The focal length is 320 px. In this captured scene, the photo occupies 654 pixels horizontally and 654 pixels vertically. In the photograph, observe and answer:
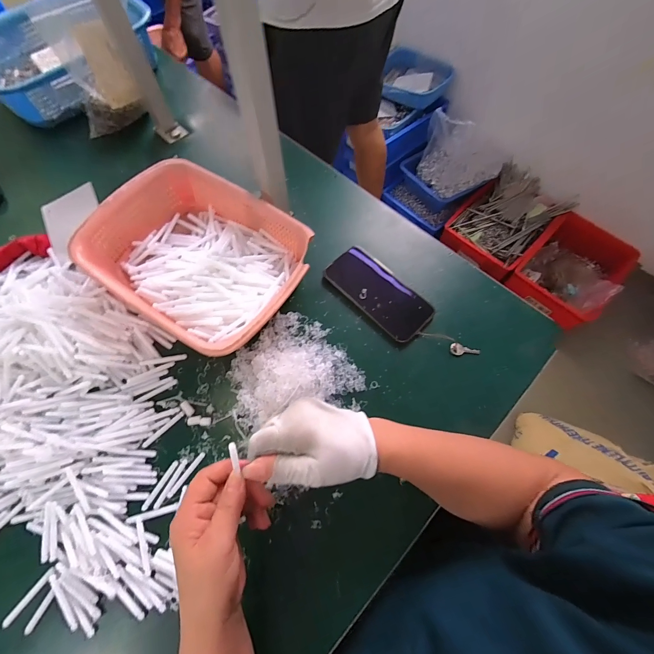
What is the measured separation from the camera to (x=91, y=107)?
58.2cm

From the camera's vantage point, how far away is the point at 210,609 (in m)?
0.26

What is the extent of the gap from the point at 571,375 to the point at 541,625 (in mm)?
1420

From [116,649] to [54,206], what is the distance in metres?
0.57

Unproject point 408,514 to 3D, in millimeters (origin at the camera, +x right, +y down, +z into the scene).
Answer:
(91, 209, 362)

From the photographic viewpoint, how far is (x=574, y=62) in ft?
3.35

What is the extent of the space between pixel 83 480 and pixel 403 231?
547 mm

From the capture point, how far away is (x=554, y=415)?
145.6 cm

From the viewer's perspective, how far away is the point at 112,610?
0.33 metres

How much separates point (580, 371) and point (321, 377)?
53.11 inches

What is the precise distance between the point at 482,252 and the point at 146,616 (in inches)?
49.16

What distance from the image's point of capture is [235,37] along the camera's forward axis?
0.994 feet

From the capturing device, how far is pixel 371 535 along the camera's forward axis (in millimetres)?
358

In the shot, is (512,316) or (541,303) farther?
(541,303)

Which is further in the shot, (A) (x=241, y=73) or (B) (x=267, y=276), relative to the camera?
(B) (x=267, y=276)

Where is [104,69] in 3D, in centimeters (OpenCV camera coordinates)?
(-36.4, -42.1, 53.0)

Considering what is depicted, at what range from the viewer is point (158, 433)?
15.91 inches

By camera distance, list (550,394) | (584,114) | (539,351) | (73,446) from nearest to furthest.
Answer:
(73,446), (539,351), (584,114), (550,394)

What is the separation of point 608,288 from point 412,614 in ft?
4.01

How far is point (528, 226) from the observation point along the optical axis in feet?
3.84

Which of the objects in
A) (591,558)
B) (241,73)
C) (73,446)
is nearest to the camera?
(591,558)

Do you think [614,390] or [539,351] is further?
[614,390]

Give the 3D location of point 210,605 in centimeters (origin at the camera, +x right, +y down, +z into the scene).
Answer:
(-9.2, 21.9, 25.5)
